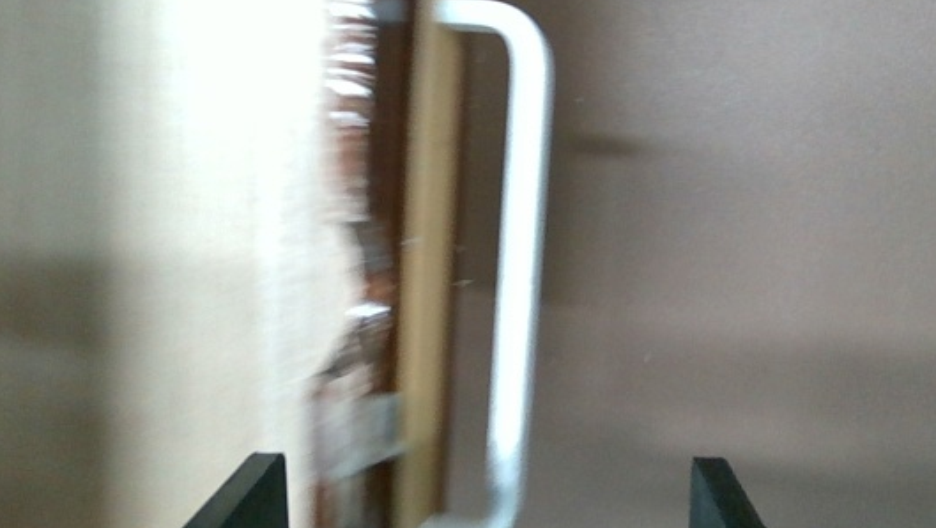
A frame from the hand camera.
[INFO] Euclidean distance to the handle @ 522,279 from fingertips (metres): 0.055
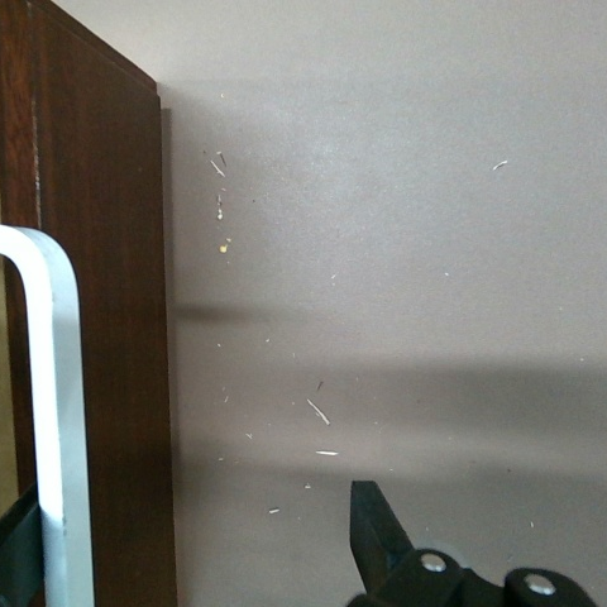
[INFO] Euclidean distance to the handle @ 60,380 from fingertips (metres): 0.066
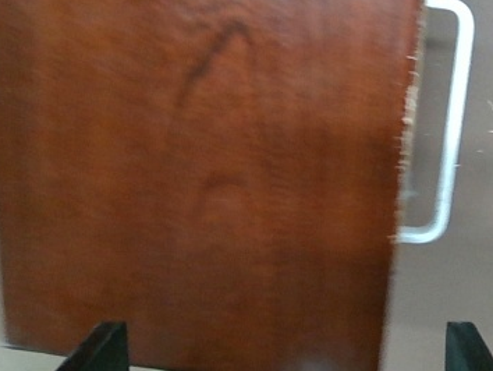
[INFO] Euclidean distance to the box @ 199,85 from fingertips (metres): 0.179
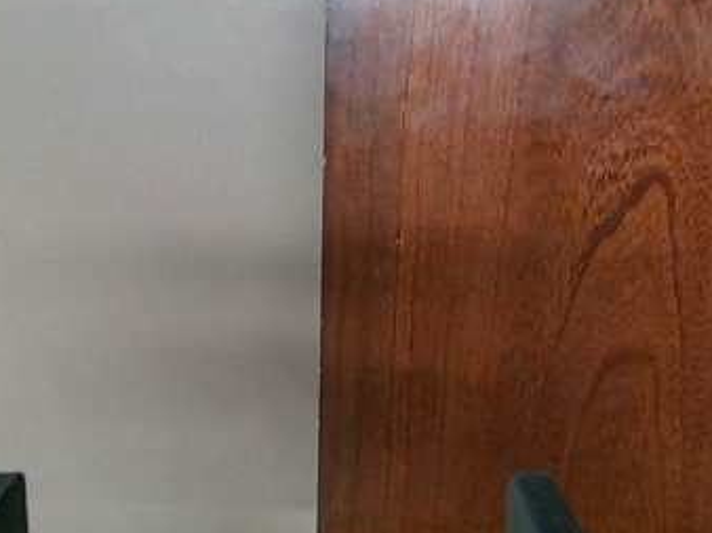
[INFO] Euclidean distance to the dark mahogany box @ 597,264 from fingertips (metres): 0.269
